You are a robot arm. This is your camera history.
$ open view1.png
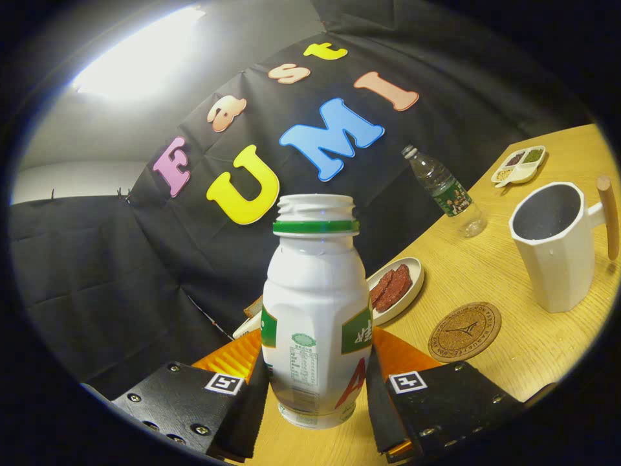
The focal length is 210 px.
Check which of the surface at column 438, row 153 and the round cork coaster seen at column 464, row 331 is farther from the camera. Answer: The surface at column 438, row 153.
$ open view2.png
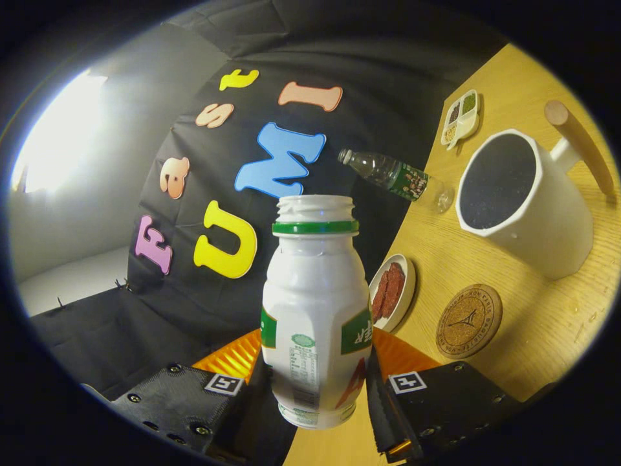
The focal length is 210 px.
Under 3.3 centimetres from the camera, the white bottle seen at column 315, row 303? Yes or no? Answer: No.
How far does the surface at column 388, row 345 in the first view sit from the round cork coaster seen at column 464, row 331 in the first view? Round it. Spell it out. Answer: Eleven centimetres.
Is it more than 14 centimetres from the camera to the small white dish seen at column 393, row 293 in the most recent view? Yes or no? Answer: Yes.
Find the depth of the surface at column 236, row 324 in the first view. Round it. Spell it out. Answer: Eighty-two centimetres.
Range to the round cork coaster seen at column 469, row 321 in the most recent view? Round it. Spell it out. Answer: Twelve centimetres.
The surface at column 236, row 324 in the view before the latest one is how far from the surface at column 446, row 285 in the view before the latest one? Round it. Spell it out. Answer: Eighty-seven centimetres.
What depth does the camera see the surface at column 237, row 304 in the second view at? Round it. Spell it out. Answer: Eighty-two centimetres.
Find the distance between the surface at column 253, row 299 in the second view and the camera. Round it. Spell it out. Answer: Eighty-one centimetres.
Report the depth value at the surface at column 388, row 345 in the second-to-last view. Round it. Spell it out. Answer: Ten centimetres.
